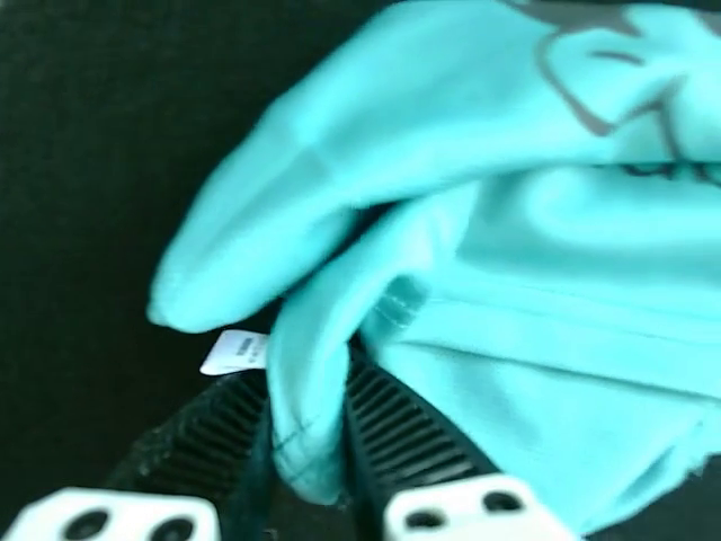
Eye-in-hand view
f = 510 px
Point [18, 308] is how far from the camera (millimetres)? Around 139 mm
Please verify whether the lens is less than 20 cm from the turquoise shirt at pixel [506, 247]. Yes
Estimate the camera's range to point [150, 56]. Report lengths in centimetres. Around 12.9 cm
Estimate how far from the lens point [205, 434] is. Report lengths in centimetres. Around 9.1 cm
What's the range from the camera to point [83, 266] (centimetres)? Around 13.5 cm
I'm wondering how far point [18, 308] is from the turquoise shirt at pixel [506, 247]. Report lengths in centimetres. Around 12.7 cm
